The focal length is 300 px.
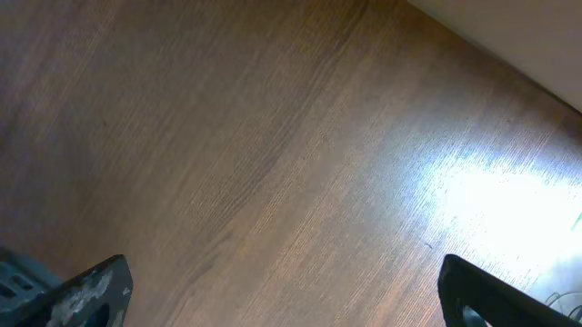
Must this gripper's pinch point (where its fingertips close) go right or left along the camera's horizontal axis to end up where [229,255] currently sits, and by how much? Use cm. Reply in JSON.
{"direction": "left", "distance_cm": 7.7}

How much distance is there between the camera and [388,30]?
1.242 ft

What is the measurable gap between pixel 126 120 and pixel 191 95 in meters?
0.09

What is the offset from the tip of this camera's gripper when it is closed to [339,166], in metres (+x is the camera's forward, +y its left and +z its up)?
(0.289, -0.067, 0.029)

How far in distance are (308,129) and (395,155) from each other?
4.63 inches

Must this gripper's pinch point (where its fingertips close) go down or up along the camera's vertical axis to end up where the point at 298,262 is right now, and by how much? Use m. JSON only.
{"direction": "down", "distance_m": 0.098}

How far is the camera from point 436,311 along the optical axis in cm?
39.2

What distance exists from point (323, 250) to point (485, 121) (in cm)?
27.1

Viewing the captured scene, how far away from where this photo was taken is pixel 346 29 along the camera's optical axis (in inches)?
14.90

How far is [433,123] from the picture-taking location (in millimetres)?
383

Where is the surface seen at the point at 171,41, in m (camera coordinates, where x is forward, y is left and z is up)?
(0.378, 0.151, 0.156)

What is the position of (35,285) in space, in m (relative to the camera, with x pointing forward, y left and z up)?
(0.370, 0.319, -0.156)

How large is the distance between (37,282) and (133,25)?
0.35 m

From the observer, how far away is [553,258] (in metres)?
0.39

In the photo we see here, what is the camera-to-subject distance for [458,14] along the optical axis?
34.2 centimetres

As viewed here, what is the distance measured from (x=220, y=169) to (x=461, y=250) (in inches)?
13.21

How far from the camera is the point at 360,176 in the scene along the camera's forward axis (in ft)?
1.26

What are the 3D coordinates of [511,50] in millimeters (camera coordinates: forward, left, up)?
(346, -265, 133)

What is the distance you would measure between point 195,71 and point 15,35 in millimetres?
235

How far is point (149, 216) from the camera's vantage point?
385mm

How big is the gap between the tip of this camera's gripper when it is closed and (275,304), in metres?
0.33

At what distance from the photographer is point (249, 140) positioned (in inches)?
15.06
